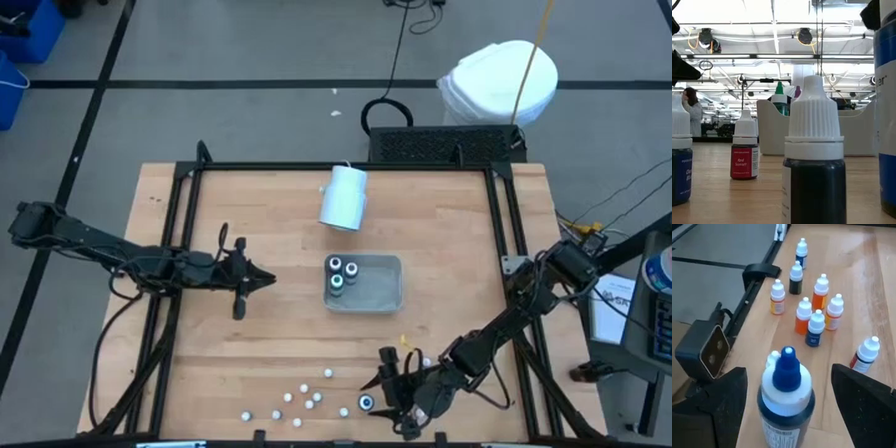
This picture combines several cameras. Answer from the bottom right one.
Query: For alignment with the blue-capped bottle seen at (x=785, y=395), how should the TCP move across and up or down in its own frame?
Result: 3 millimetres left / 7 millimetres down
